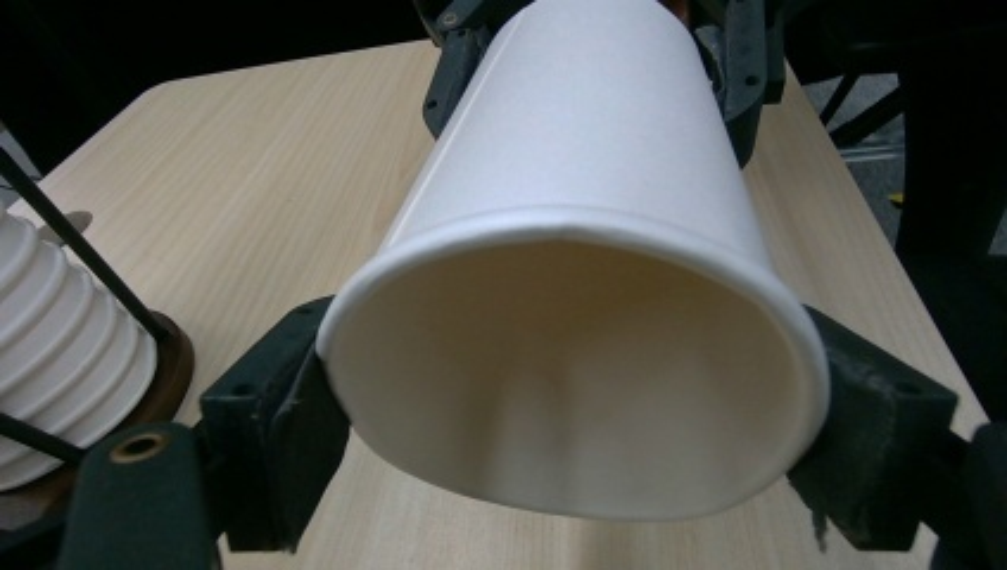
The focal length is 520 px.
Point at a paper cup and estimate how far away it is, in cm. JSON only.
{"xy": [571, 352], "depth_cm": 10.4}
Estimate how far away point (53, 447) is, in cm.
19.7
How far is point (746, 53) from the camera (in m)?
0.117
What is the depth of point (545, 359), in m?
0.104
